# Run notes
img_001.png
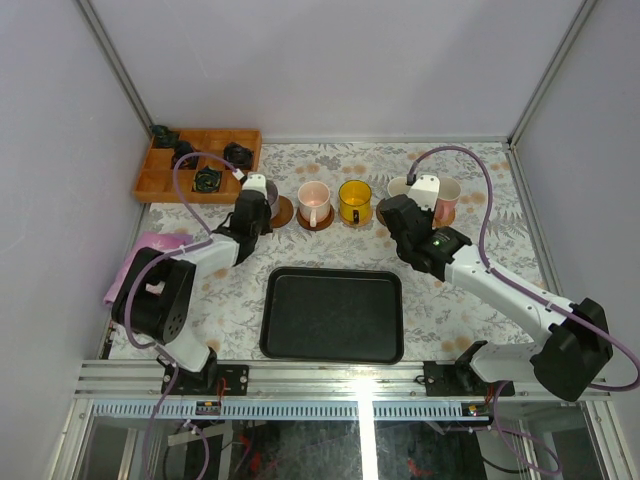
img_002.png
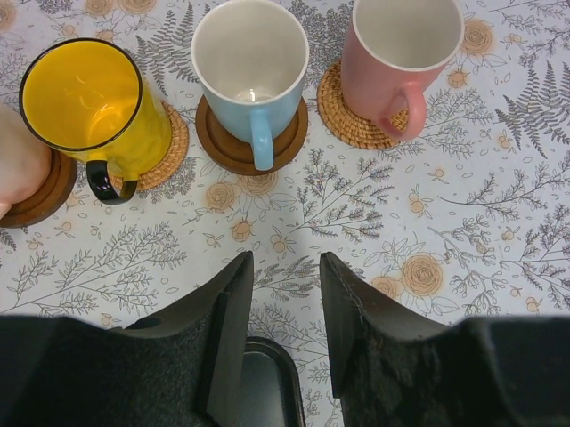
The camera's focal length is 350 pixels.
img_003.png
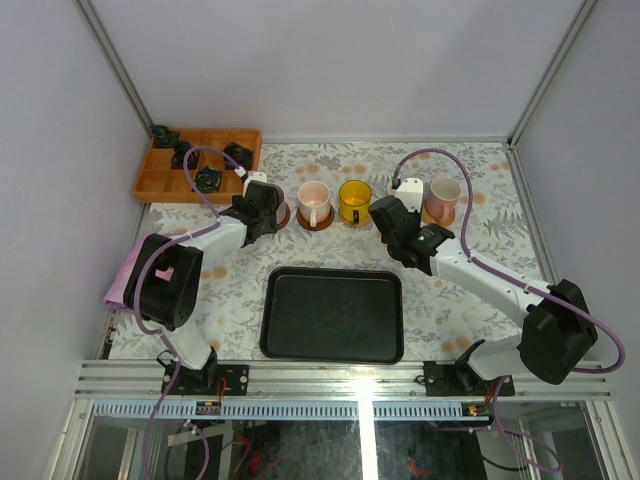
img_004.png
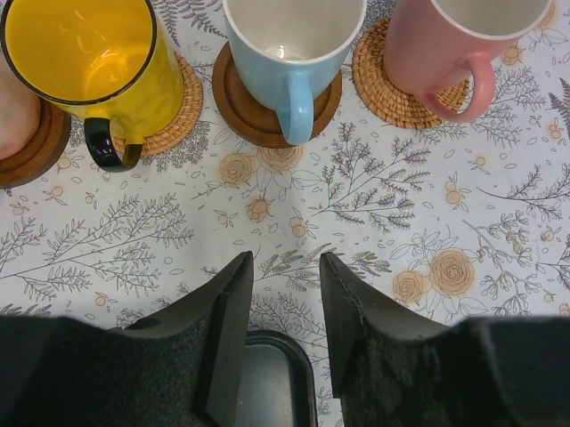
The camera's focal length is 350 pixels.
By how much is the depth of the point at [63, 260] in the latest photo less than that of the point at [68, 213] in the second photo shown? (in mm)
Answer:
49 mm
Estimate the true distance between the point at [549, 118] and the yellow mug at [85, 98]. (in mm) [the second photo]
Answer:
452 mm
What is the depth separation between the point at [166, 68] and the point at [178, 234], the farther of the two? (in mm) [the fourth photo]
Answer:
56 mm
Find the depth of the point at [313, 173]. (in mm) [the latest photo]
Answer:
297 mm
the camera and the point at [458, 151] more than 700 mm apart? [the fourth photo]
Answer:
no
